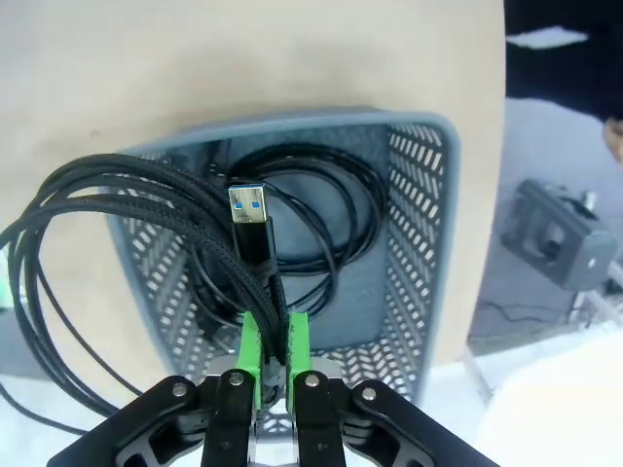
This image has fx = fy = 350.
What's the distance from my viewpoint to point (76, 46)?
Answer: 24.5cm
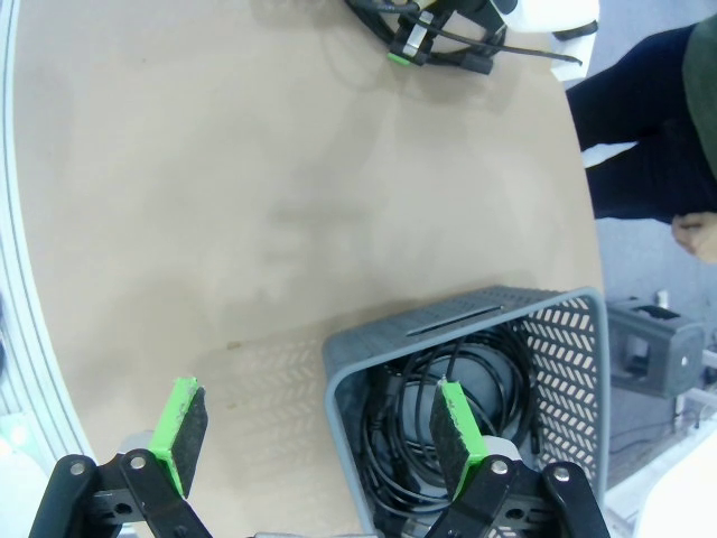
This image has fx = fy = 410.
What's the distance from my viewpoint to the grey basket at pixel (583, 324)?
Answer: 30.2cm
